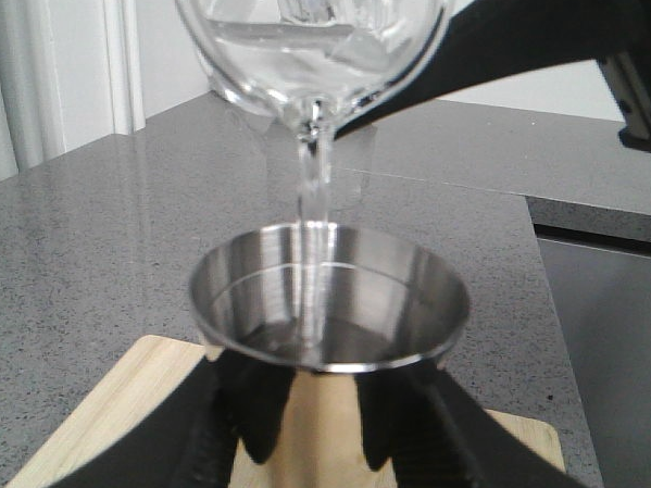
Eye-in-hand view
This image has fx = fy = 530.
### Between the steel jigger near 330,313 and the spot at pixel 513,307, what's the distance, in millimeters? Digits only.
413

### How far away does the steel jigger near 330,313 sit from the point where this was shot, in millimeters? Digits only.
112

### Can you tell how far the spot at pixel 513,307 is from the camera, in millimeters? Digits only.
488

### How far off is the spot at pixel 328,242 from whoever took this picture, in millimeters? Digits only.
111

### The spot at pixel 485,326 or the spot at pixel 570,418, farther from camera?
spot at pixel 485,326

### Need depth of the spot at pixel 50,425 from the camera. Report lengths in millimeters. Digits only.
322

